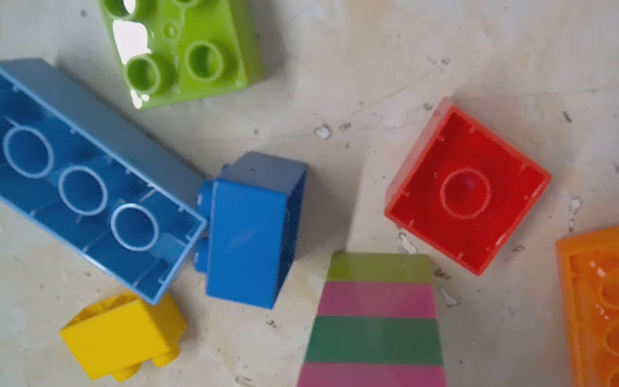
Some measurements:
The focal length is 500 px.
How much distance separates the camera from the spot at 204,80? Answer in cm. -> Around 13.3 centimeters.
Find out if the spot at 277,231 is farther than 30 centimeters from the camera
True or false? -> False.
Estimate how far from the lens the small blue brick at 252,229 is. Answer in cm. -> Around 13.5 centimeters.
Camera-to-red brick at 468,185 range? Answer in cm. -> Around 13.3 centimeters.
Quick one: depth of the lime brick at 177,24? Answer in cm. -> Around 13.5 centimeters.
